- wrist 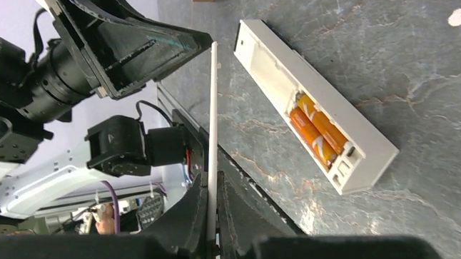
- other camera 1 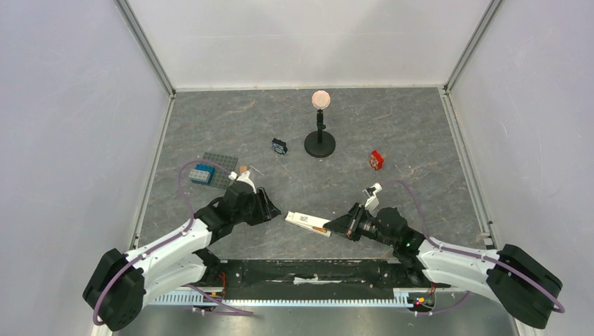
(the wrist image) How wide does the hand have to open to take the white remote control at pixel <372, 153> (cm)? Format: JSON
{"result_cm": 3.4}
